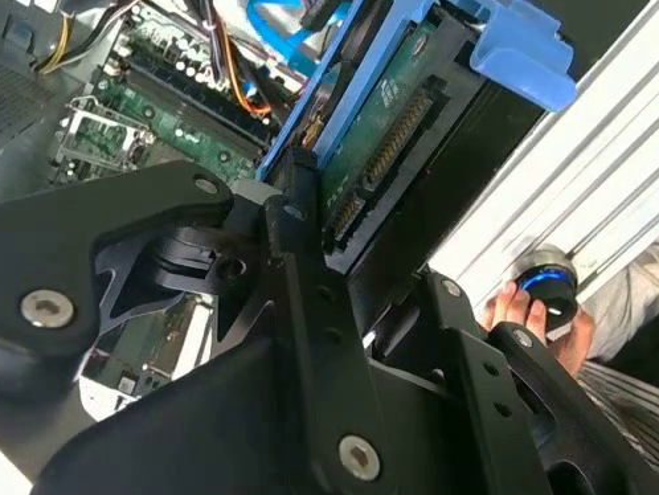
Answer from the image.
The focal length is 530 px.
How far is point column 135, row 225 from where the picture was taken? 8.8cm
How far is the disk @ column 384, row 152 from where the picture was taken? 11.5cm
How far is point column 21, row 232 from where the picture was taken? 7.4cm
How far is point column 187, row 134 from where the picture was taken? 45.3cm
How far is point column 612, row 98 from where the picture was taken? 45.9cm
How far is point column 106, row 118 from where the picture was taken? 43.9cm
